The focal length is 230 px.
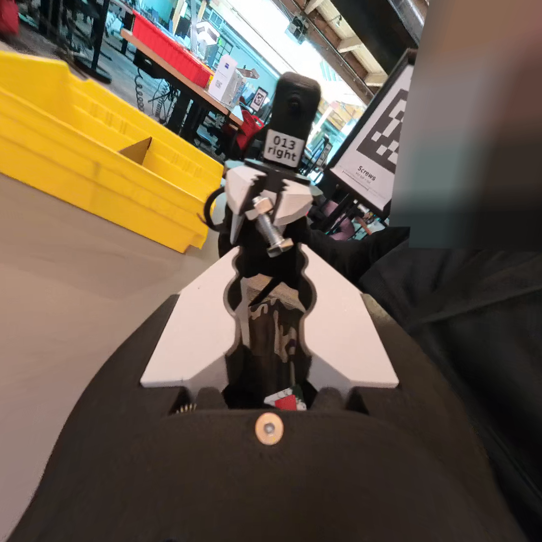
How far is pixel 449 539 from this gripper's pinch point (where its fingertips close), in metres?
0.132

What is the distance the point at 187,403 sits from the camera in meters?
0.064

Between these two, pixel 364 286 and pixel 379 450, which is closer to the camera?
pixel 379 450

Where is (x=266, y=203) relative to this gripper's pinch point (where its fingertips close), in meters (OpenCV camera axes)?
(-0.003, -0.024, -0.017)

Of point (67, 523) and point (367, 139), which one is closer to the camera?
point (67, 523)

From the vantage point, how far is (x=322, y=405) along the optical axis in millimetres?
56

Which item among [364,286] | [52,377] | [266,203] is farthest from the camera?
[364,286]

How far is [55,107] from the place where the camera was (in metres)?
0.371

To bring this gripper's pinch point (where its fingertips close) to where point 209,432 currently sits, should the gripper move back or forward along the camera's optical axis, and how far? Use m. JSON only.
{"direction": "back", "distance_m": 0.103}

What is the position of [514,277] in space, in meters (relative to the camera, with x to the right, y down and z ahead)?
(0.217, 0.006, 0.202)

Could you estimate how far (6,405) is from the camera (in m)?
0.155

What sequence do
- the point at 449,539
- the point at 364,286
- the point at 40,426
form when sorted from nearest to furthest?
the point at 449,539 < the point at 40,426 < the point at 364,286

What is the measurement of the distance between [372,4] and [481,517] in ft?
15.280

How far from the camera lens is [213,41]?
9.278 feet

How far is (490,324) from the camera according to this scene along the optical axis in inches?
7.46

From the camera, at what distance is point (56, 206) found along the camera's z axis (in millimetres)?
288

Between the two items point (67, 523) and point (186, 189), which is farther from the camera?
point (186, 189)

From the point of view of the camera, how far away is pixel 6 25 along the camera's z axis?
2.069 metres

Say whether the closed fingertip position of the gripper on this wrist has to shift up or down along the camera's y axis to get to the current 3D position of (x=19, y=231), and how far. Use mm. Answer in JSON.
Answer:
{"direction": "up", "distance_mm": 27}

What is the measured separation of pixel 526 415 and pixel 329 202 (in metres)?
2.619

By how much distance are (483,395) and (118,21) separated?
21.963ft

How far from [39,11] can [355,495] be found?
4817 millimetres

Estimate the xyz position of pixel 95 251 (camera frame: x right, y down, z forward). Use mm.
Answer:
(-213, -23, 276)

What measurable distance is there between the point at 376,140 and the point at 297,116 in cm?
45.3

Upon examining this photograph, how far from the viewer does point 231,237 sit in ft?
0.620

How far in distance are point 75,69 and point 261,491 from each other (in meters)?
4.068

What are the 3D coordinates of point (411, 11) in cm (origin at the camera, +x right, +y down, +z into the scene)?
(165.9, -307.6, 269.2)
